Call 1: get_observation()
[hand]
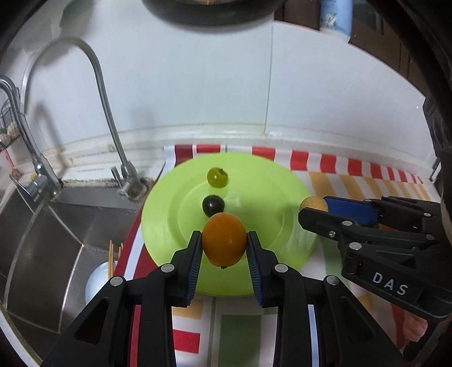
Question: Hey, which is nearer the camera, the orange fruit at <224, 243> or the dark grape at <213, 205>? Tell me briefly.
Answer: Closer: the orange fruit

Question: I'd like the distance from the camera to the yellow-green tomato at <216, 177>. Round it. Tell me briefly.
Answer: Looks like 24 cm.

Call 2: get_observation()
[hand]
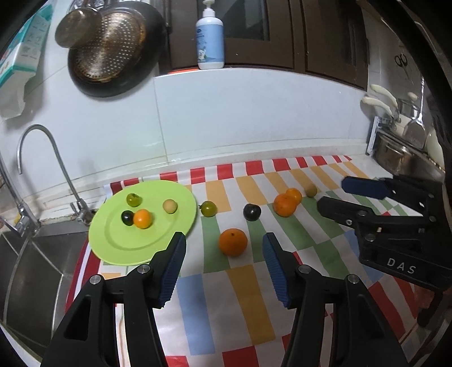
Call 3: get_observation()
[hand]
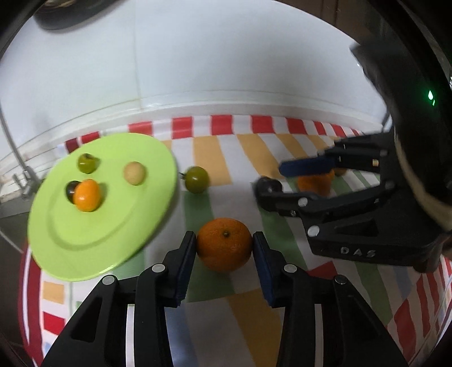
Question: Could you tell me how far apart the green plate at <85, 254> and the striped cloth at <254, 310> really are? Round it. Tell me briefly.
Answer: Around 16 cm.

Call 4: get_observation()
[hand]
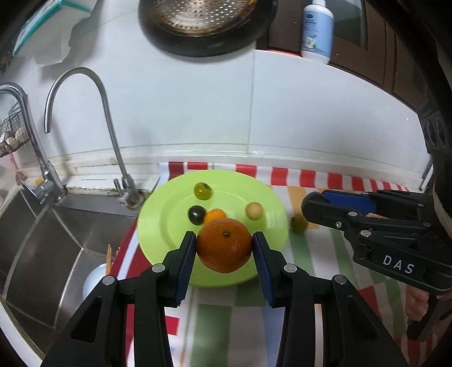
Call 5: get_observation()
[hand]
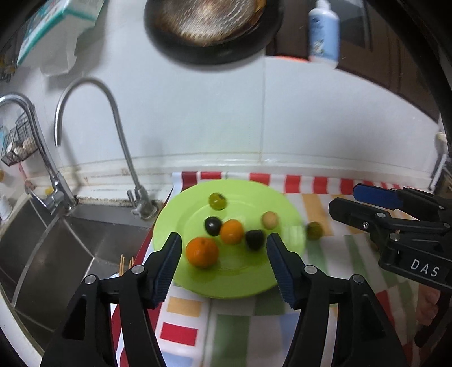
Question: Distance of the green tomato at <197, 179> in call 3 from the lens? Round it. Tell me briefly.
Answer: Roughly 17 cm from the viewpoint.

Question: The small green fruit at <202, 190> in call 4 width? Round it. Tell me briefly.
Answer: Best guess: 3 cm.

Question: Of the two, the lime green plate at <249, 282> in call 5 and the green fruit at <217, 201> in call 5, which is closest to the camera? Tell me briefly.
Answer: It looks like the lime green plate is nearer.

